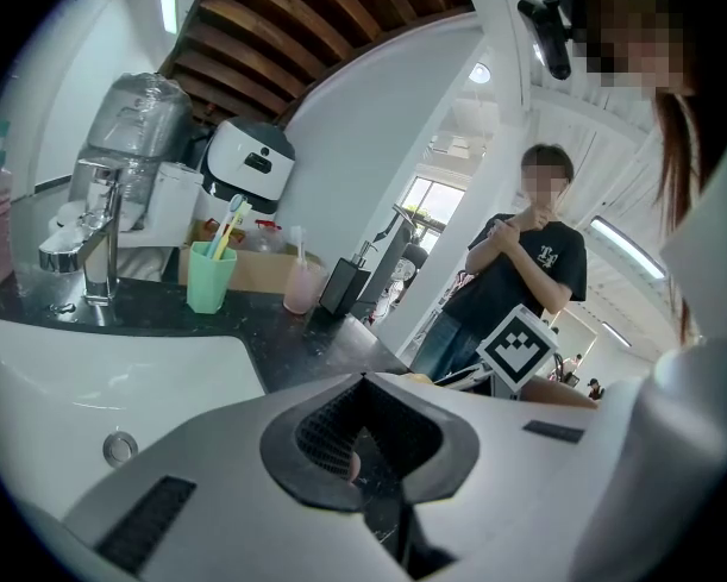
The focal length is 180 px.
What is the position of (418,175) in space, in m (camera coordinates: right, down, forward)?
(1.648, -3.452, 4.683)

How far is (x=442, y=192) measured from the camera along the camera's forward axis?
433.6cm

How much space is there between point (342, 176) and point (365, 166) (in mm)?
150

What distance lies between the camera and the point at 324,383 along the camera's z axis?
0.094 m

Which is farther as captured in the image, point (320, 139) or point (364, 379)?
point (320, 139)

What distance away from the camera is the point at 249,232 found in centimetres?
90.6

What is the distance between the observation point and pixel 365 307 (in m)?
1.537

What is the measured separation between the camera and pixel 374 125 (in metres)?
0.761

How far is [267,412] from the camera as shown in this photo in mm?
63

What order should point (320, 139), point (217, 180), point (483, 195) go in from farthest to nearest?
1. point (483, 195)
2. point (320, 139)
3. point (217, 180)

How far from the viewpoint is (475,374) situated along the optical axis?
196mm

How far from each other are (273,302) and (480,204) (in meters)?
1.563

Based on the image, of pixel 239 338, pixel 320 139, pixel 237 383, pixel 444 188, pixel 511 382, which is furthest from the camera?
pixel 444 188

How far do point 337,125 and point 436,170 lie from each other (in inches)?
188.28

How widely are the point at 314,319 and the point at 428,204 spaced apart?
17.028ft

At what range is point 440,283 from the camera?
1.352m

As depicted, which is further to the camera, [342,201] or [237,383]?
[342,201]

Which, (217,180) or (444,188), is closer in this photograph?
(217,180)

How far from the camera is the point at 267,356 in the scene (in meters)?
0.226

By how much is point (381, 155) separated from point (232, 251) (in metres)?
0.819

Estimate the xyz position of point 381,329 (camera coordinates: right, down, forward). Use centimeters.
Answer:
(16.6, 35.4, 163.9)

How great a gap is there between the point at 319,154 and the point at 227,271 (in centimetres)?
118.0

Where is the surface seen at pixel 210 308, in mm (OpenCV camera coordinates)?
(-228, 28, 219)
